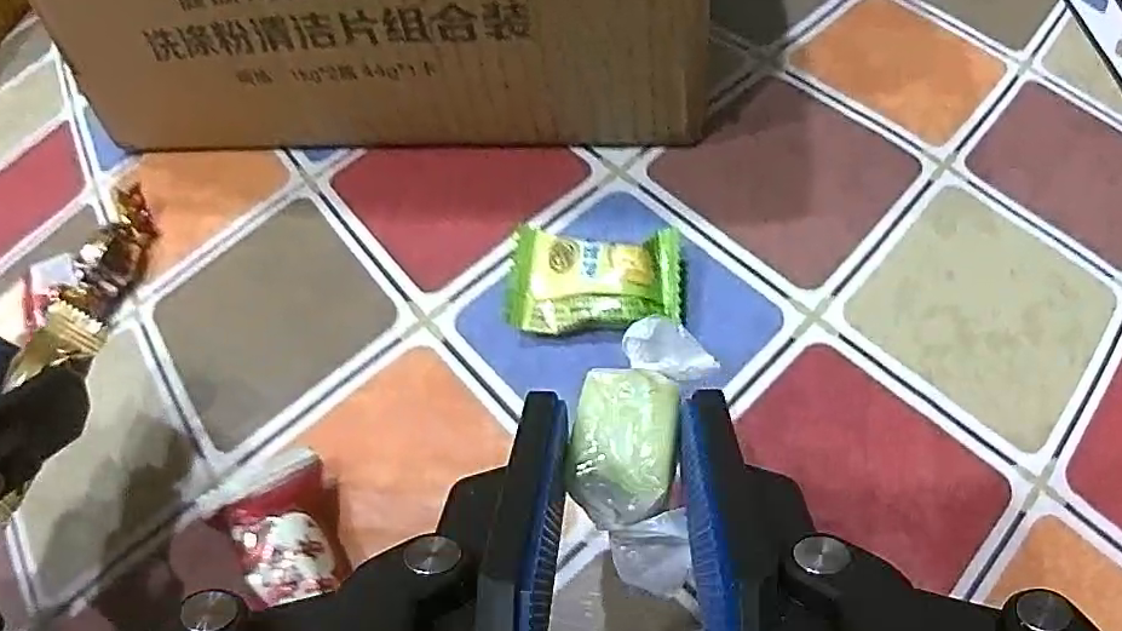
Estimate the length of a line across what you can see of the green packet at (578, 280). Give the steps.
Real size ~ 4.6 cm
Endpoints: (507, 280), (683, 280)
Apparent size = 683 - 507 = 176 px
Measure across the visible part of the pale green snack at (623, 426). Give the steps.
Real size ~ 2.7 cm
Endpoints: (618, 524), (626, 369)
Apparent size = sqrt((626 - 618)**2 + (524 - 369)**2) = 155 px
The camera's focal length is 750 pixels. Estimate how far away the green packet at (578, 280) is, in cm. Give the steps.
Depth = focal length * real size / apparent size = 750 * 4.6 / 176 = 19.6 cm
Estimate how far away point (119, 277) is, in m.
0.205
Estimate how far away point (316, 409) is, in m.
0.183
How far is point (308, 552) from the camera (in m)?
0.140
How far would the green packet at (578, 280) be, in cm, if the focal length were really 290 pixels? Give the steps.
Depth = focal length * real size / apparent size = 290 * 4.6 / 176 = 7.6 cm
